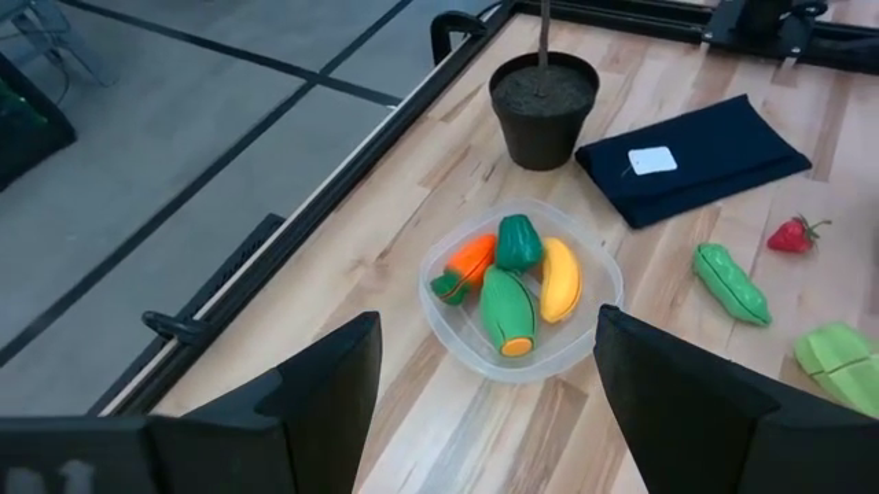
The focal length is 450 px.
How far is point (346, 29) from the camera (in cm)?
247.9
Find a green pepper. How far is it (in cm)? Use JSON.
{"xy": [734, 290], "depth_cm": 40.6}
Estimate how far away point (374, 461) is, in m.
0.386
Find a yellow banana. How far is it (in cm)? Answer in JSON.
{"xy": [563, 283], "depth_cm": 42.2}
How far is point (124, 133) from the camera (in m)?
2.166
